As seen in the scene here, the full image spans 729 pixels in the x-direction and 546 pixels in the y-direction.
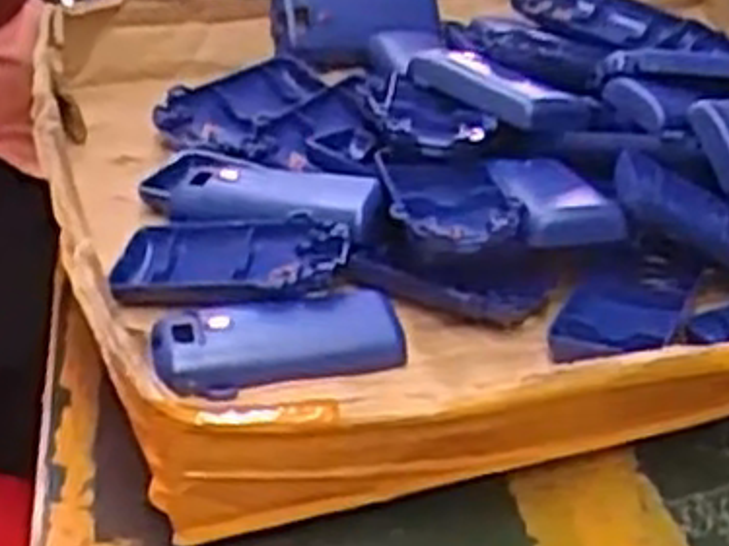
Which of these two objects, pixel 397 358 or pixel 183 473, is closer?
pixel 183 473

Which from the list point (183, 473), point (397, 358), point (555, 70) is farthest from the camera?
point (555, 70)

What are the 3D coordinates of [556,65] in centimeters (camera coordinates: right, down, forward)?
(8.7, -9.4, 59.2)

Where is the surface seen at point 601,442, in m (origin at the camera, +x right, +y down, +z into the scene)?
(0.081, 0.058, 0.448)

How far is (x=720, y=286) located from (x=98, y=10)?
0.330 m

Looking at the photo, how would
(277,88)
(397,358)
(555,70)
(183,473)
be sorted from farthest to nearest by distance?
(277,88) → (555,70) → (397,358) → (183,473)

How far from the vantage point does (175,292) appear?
1.695 ft

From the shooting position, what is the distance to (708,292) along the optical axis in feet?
1.675

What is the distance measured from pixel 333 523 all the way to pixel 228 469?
46 millimetres

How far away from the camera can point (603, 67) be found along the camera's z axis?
57.9 centimetres

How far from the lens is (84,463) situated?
0.462 meters

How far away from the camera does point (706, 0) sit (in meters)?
0.725

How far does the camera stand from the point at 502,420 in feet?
1.386

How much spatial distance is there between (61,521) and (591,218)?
0.222m

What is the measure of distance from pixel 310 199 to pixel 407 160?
1.78 inches

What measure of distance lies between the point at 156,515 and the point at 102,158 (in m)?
0.243

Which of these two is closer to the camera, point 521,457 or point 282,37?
point 521,457

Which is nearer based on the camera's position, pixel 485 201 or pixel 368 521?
pixel 368 521

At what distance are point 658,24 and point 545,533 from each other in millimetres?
321

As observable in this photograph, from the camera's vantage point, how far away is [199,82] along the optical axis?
68.0 cm

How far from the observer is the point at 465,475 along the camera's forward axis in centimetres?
43.9

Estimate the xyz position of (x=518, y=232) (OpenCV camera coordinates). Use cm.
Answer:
(5.9, -1.6, 50.6)

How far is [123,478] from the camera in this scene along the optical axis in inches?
17.75
